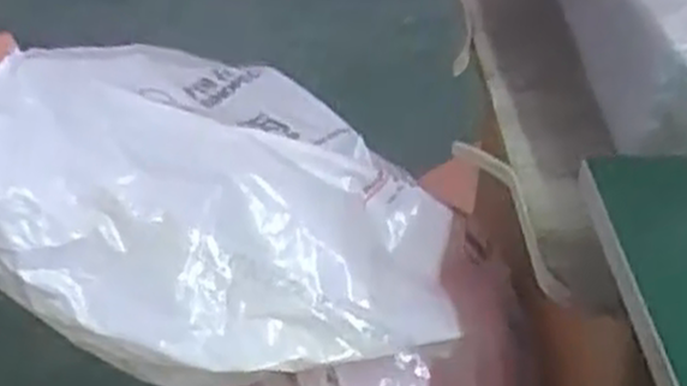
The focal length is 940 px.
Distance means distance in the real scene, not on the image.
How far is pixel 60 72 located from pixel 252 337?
29.3 centimetres

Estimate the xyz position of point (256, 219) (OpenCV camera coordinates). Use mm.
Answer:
(-76, 23, 817)

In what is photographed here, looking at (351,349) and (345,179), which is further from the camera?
(345,179)

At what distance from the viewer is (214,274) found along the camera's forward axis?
0.808 metres

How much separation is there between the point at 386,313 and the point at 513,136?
0.227m

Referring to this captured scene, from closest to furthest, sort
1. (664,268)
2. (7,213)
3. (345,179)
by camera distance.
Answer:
1. (664,268)
2. (7,213)
3. (345,179)

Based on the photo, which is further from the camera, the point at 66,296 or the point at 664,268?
the point at 66,296

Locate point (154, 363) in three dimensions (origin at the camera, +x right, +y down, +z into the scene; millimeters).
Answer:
(-168, 151, 830)

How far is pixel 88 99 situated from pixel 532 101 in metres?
0.430

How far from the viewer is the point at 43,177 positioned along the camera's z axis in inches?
32.33

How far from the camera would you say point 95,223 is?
81.7 centimetres

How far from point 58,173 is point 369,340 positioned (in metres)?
0.312

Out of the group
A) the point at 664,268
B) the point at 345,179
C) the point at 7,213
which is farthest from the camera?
the point at 345,179

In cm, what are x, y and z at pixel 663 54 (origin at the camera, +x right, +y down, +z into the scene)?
(21.3, -9.2, 63.3)

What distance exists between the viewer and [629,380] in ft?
2.336

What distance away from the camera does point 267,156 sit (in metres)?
0.855

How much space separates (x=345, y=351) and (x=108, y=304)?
0.209m

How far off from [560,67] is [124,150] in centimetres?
42.2

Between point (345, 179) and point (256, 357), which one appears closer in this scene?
point (256, 357)

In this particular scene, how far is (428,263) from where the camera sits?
1020 mm

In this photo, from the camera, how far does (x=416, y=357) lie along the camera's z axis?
3.013 feet

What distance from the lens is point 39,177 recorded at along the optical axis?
2.691 feet

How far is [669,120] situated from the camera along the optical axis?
0.653m
